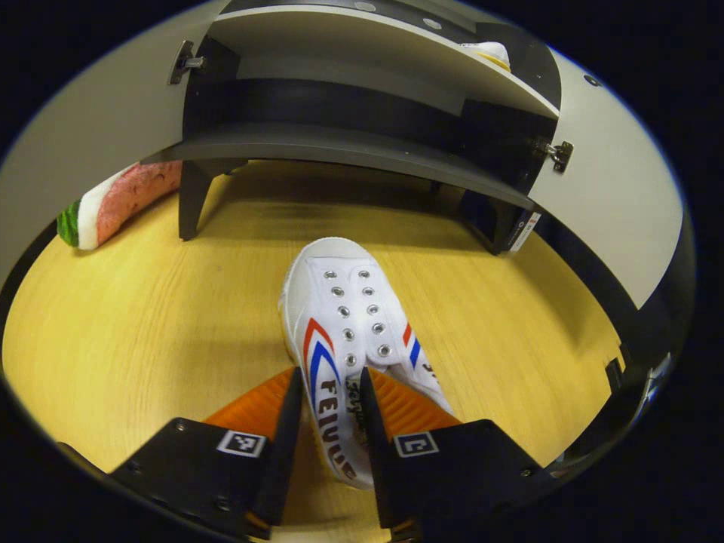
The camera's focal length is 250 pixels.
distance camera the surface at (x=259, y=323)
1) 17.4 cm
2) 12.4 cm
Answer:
1
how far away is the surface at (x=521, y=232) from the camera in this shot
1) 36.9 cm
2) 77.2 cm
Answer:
1
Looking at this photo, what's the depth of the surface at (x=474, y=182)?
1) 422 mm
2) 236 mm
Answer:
2
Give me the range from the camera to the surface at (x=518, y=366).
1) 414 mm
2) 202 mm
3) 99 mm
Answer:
2
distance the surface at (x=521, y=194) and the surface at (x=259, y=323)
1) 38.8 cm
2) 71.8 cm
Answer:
1
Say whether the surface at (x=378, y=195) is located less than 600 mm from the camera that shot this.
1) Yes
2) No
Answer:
1
